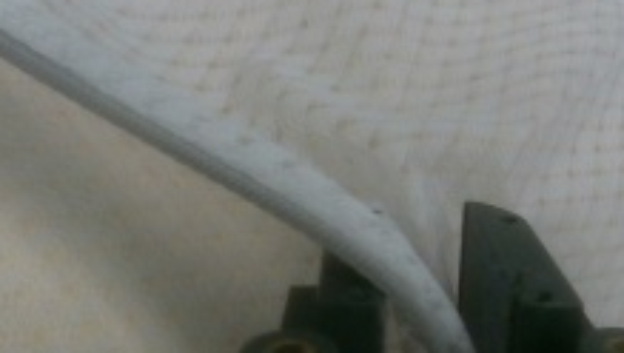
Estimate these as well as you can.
Q1. What distance is the surface at (286, 103) from the camera at?
A1. approx. 108 mm

Q2. Not the pixel distance, the real one: how far is the surface at (286, 103) from the surface at (118, 277)?
A2. approx. 40 mm

Q3. Is the distance from the camera to the surface at (52, 4) greater than the distance to the surface at (226, 7)? Return a boolean.
A3. false

Q4. How far is the surface at (118, 277) from me, looking through this camera?
A4. approx. 91 mm

Q5. In this image, is the surface at (126, 115) over 50 mm away from the camera? Return a boolean.
A5. true

Q6. Report the depth value at the surface at (172, 291).
A6. approx. 92 mm

Q7. Say how far the surface at (172, 291) is from the surface at (126, 115).
A7. approx. 26 mm

Q8. Say the depth of the surface at (411, 149).
A8. approx. 114 mm

